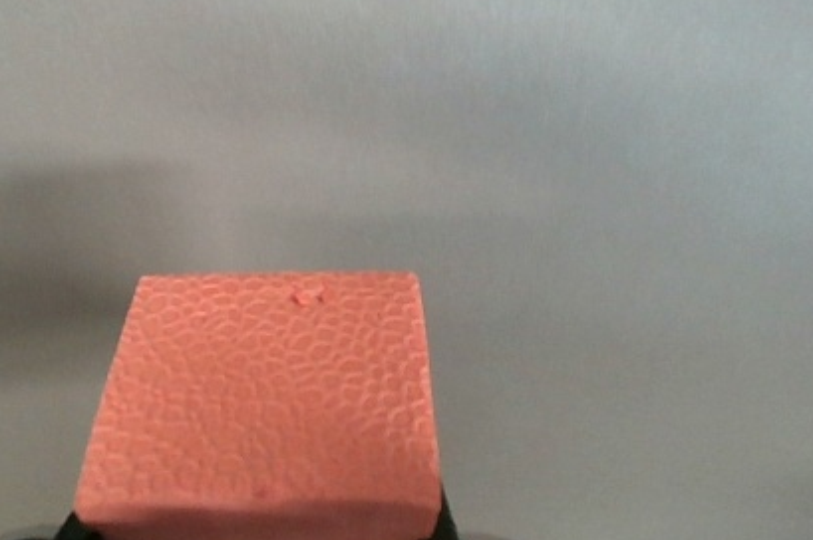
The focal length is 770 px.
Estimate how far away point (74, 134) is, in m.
0.240
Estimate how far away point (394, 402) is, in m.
0.132
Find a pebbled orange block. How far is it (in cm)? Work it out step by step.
Location: (259, 489)
Endpoints: (80, 482), (438, 482)
Size in the image = 438 - 80 = 358 px
Physical size: about 5.6 cm
Distance from the camera = focal length * physical size / size in the image = 770 * 5.6 / 358 = 12.0 cm
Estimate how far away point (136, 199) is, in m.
0.253
